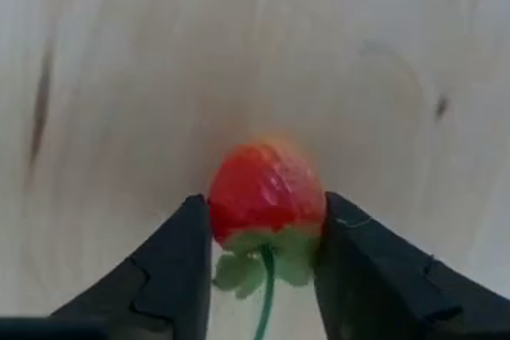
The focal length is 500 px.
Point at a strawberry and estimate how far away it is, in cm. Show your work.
Position in the image: (267, 199)
Edge pixels: (211, 220), (324, 212)
Apparent size = √((324 - 211)² + (220 - 212)²) = 113 px
Real size ≈ 2.1 cm
Depth = focal length × real size / apparent size = 500 × 2.1 / 113 = 9.3 cm
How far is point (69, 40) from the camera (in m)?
0.102
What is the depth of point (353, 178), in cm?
11.2
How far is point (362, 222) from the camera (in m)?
0.086
